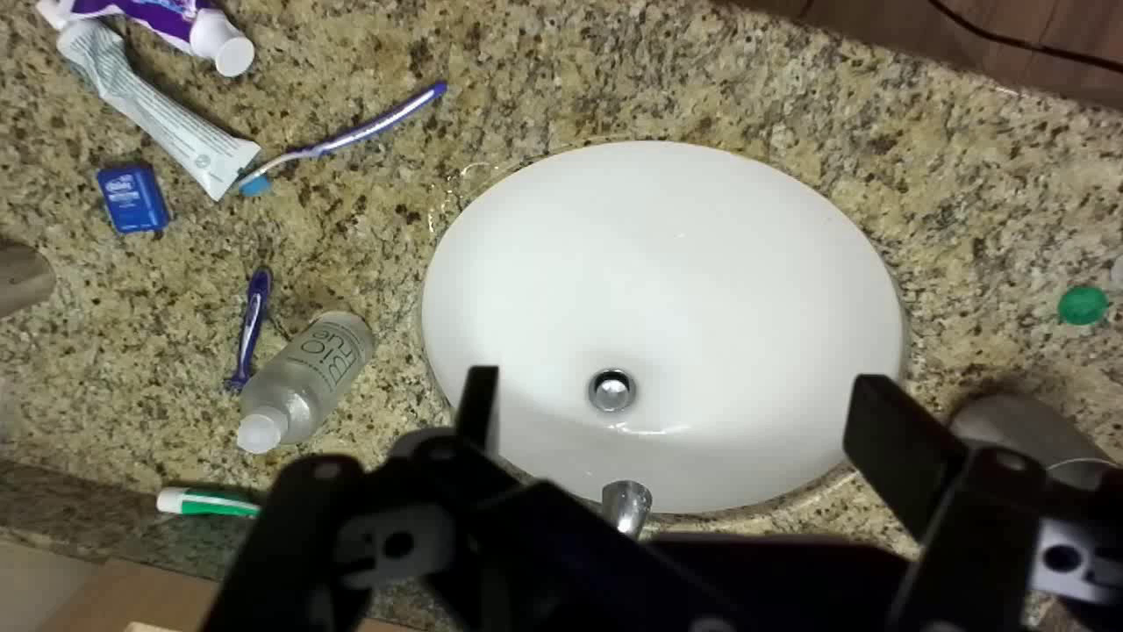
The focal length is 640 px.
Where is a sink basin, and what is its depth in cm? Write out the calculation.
Pixel: (666, 262)
Edges: (424, 278), (903, 374)
Apparent span = sqrt((903 - 424)^2 + (374 - 278)^2) = 489 px
Actual span: about 40.4 cm
Depth = focal length * actual span / apparent span = 640 * 40.4 / 489 = 52.9 cm
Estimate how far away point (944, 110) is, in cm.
45.3
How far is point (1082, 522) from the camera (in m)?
0.112
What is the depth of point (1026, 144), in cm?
45.5
